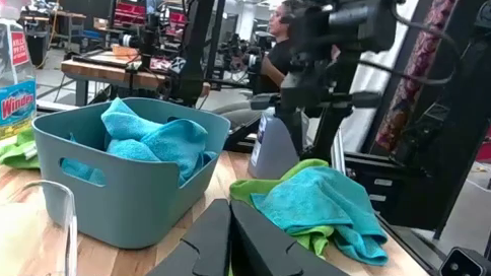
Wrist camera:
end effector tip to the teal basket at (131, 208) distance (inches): 10.8
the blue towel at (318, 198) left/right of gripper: right
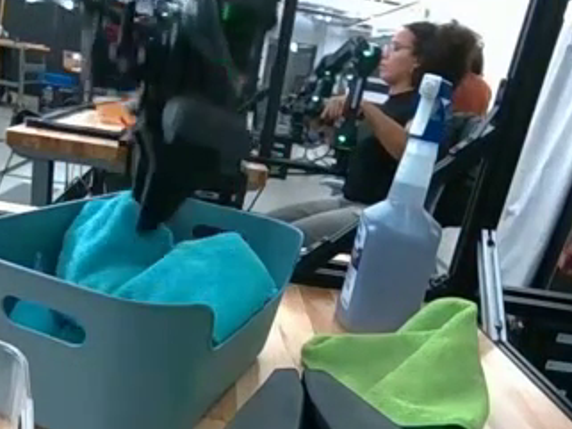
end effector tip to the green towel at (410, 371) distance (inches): 16.2
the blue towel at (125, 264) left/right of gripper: left
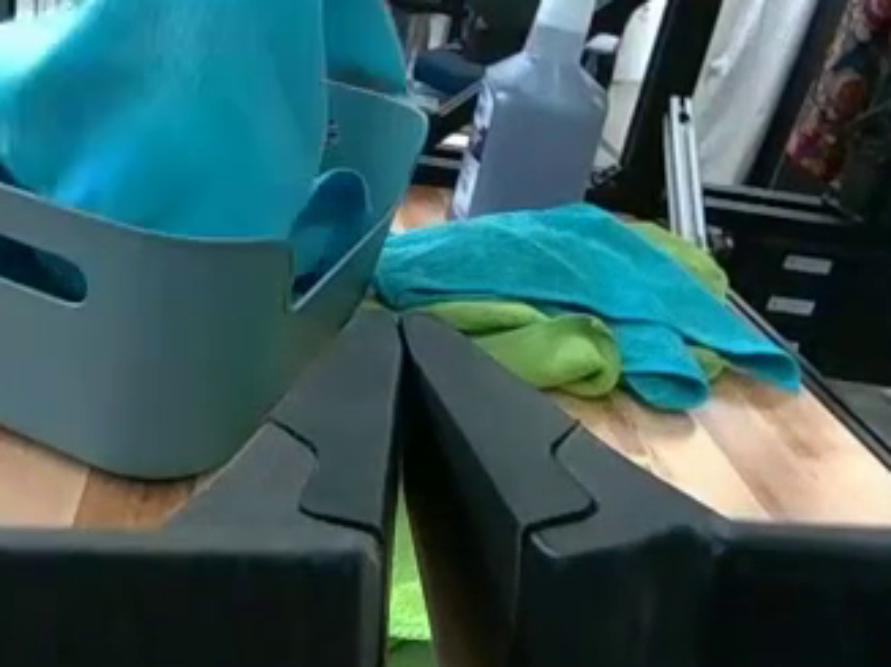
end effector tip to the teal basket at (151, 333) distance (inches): 9.9
